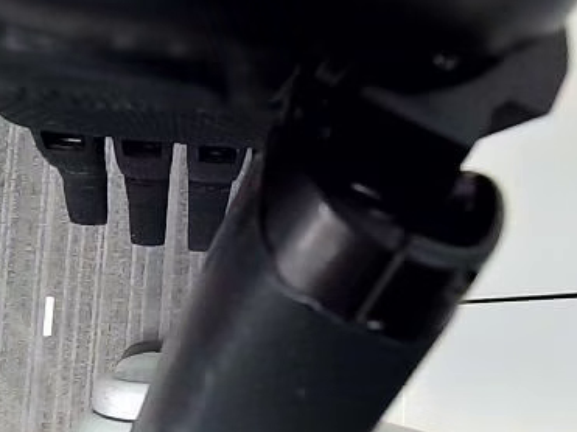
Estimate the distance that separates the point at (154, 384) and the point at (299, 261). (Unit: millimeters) distance from the point at (154, 384) to the point at (299, 261) is roughly 33 mm
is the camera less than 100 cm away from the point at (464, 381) Yes
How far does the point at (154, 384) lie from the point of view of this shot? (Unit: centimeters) The camera sees the point at (154, 384) at a depth of 6.6 cm.
